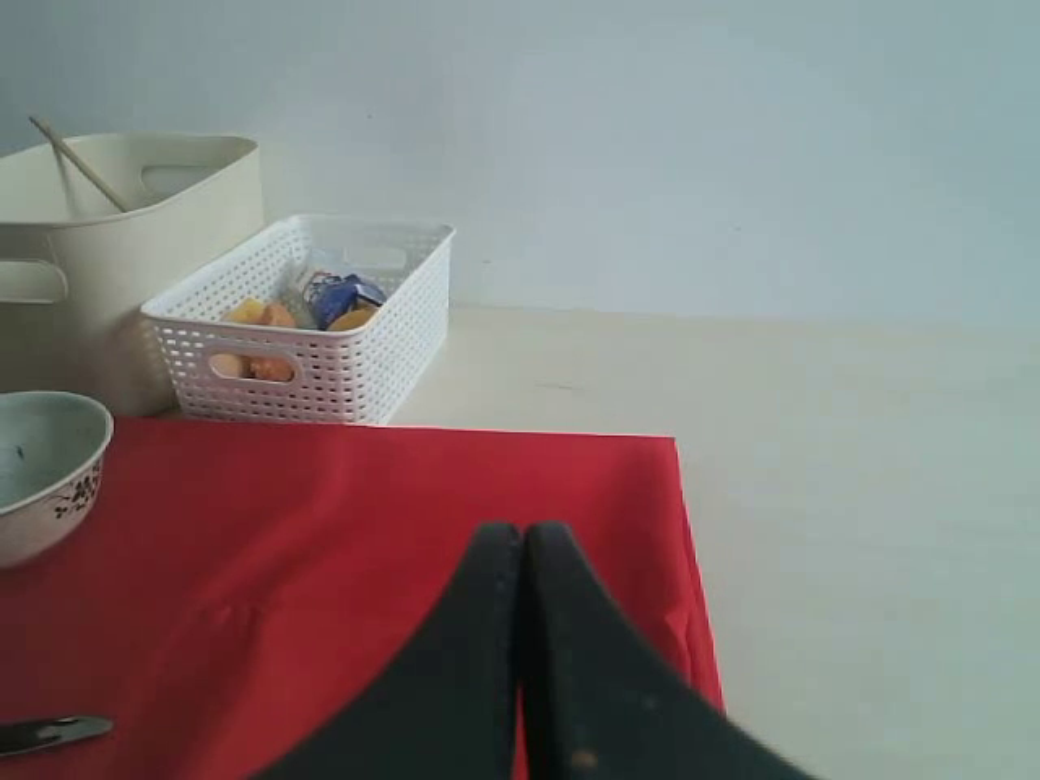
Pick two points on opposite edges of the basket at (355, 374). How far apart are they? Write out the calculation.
Physical span ≈ 21.7 cm
Edges: (146, 316), (445, 322)
Apparent span = √((445 - 146)² + (322 - 316)²) = 299 px
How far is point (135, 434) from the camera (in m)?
0.499
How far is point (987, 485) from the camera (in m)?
0.476
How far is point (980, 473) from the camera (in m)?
0.487
